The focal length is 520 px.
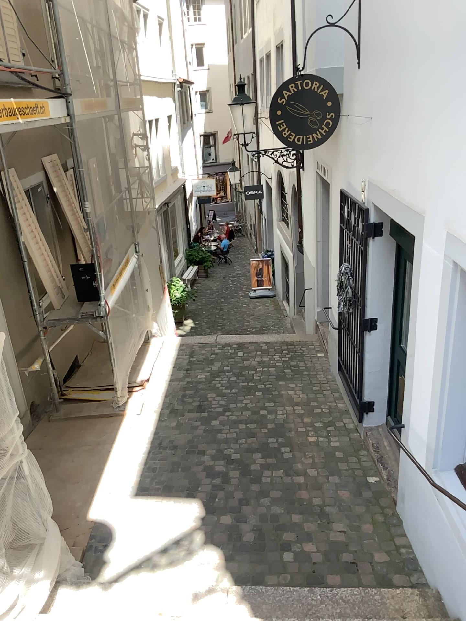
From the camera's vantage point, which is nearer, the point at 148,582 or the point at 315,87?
the point at 148,582

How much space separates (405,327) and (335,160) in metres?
1.77

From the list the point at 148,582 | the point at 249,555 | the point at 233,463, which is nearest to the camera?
the point at 148,582

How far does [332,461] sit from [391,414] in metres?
0.70

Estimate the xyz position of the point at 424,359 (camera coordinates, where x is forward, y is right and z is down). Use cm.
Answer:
(299, 111, 29)

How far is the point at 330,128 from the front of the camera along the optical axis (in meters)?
4.45

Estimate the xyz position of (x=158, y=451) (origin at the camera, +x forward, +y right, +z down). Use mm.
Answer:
(4973, -735, 1375)

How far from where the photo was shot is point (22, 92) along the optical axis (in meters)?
3.68

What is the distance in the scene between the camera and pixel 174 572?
332 centimetres

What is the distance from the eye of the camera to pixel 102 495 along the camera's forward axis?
4320 millimetres

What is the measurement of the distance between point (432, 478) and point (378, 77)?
8.58 ft

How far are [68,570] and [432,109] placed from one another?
3.48 metres

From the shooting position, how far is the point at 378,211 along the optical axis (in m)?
4.25

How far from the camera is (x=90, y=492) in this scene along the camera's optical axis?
429 cm

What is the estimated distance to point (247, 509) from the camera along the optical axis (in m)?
4.02

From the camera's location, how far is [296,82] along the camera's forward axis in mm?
4301

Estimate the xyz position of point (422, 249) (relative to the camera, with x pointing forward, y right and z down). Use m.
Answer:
(2.91, 1.06, -0.33)

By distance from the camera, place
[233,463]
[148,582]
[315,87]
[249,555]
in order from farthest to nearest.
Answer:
[233,463], [315,87], [249,555], [148,582]

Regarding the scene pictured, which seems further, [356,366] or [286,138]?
[356,366]

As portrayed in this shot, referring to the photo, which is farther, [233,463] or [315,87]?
[233,463]

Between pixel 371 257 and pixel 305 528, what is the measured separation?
2257mm

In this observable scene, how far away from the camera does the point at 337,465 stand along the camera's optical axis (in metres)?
4.55

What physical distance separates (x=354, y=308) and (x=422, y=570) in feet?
7.50
